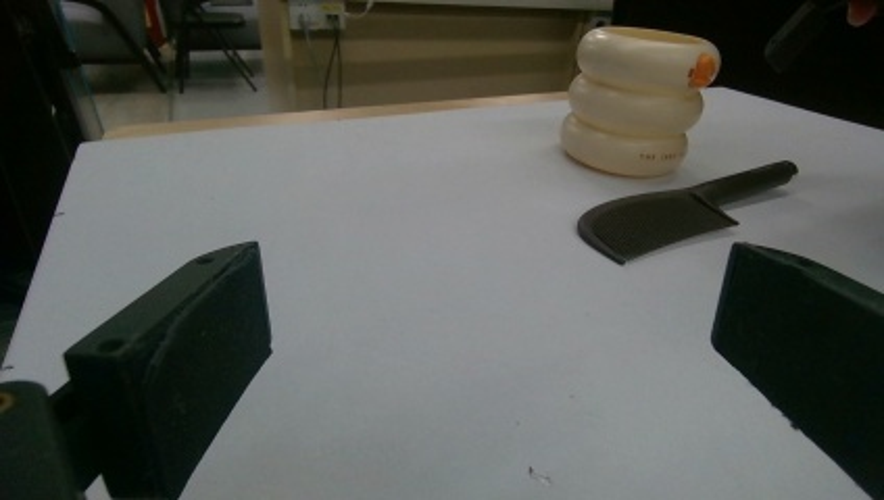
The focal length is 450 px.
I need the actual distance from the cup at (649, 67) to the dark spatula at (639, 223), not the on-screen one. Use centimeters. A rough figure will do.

12 centimeters

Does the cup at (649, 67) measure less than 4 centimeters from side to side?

no

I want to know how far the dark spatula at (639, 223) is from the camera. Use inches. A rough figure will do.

11 inches

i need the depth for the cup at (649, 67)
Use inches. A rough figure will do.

12 inches

